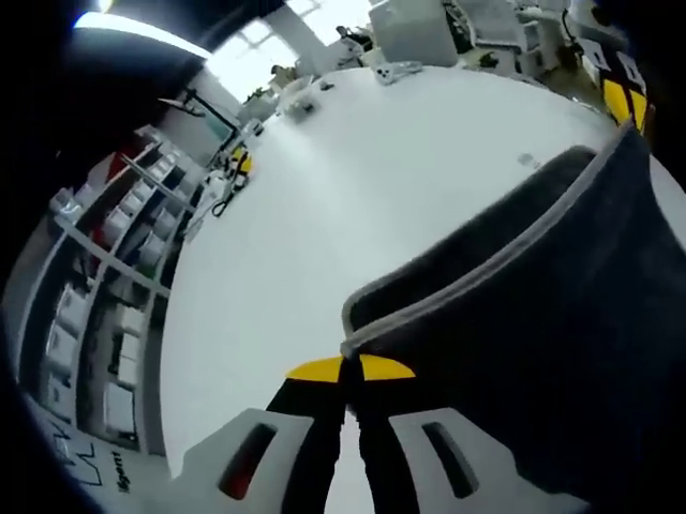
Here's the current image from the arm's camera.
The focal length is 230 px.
The camera is separated from the spot at pixel 261,221 by 0.436 metres.
The depth of the spot at pixel 351,159 is 0.358 metres.
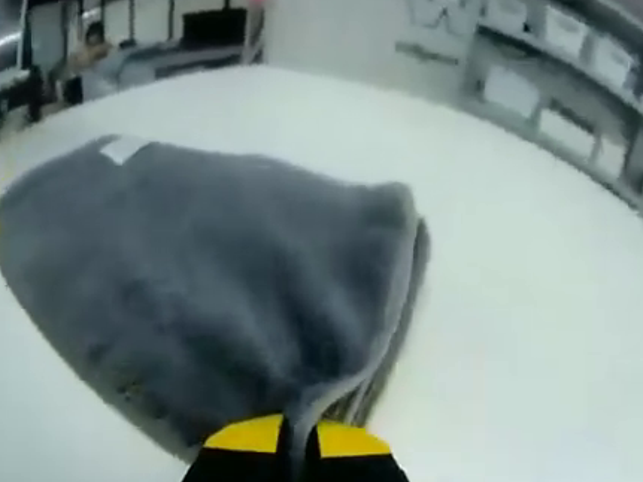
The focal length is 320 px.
The camera is separated from the spot at pixel 496,387 by 0.143 metres.
The depth of the spot at pixel 208,51 is 2.071 metres.
